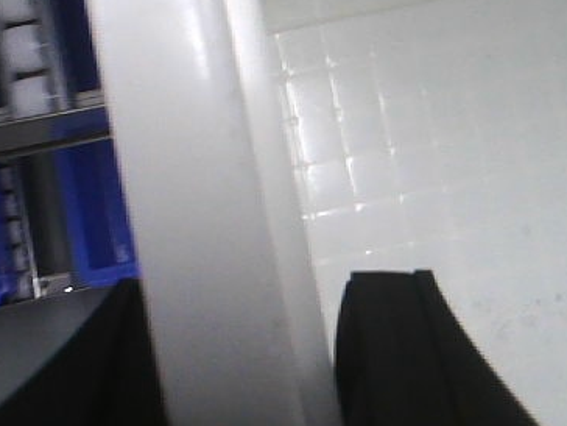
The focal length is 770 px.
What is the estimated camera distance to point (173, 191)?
8.7 centimetres

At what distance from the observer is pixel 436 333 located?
3.74 inches

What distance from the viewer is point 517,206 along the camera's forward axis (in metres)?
0.300

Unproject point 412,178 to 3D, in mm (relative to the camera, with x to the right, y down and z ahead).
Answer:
(49, -13, 293)

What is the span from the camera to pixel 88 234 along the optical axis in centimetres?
86.4

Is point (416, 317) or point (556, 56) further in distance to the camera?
point (556, 56)

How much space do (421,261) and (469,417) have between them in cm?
21.8

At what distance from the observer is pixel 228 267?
0.282 ft

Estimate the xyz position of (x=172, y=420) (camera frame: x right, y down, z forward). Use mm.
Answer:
(-12, 22, 86)

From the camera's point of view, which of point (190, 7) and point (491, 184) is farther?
point (491, 184)

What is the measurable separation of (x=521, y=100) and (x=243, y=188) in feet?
0.767

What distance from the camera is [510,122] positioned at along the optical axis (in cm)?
29.7

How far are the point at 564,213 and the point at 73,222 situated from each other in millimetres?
639

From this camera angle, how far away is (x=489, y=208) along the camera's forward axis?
0.298 metres

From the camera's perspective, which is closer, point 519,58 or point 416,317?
point 416,317

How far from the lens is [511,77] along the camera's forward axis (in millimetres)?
296

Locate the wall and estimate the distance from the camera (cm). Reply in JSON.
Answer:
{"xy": [153, 28], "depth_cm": 8.7}

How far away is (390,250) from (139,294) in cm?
20.0
